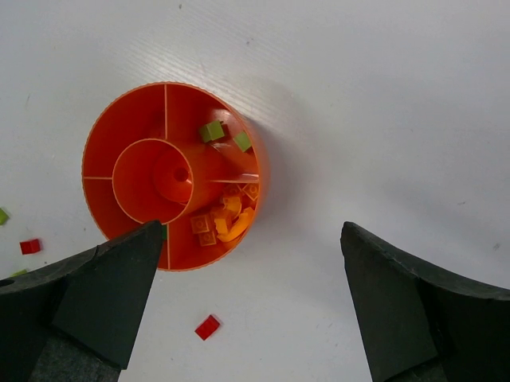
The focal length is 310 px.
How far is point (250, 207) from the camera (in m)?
0.29
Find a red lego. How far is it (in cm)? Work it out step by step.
Pixel: (209, 325)
Edge pixels: (199, 336), (216, 319)
Span in the image = √((216 - 199)² + (336 - 319)²) = 24 px
Physical span ≈ 2.7 cm
Depth = focal length · physical span / span in the image = 310 · 2.7 / 24 = 34.9 cm
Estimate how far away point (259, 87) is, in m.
0.32
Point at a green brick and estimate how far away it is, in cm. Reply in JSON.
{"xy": [4, 216], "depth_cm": 37.8}
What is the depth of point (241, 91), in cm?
32.1
